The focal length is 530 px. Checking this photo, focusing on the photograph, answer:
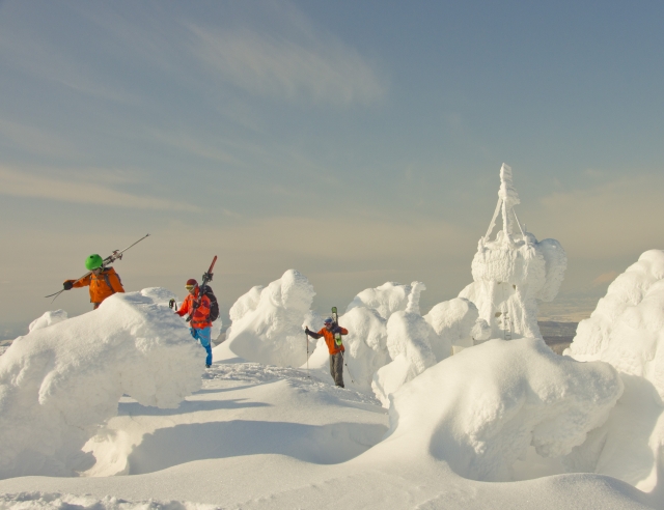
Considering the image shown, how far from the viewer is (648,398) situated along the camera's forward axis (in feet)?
17.4

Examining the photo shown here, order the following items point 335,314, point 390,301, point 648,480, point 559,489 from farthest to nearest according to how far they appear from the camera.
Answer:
point 390,301
point 335,314
point 648,480
point 559,489

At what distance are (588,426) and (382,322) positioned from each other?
8132mm

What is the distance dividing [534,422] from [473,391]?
0.73 metres

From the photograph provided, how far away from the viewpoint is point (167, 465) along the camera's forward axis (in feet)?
17.0

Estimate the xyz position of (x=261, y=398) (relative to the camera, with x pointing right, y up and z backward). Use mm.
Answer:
(-854, -1753, -6426)

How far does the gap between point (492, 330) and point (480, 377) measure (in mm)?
13771

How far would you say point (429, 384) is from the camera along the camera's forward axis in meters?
5.23

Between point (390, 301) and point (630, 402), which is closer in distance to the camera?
point (630, 402)

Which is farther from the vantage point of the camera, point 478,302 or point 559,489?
point 478,302

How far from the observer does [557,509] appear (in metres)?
3.72

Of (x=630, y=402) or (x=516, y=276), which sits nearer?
(x=630, y=402)

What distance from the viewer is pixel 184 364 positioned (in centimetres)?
521

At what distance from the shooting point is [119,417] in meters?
5.84

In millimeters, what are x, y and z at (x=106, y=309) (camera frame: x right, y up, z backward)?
(-2280, -550, -5324)

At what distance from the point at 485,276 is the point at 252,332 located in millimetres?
8769

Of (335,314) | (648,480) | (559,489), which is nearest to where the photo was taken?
(559,489)

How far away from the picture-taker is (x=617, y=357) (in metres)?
5.64

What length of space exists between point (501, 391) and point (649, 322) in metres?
2.06

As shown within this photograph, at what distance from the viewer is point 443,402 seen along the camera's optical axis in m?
4.93

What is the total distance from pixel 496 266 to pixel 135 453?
1467cm

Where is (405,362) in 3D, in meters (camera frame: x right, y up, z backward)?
(1.40, -2.06, -10.10)

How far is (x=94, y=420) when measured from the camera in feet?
16.8
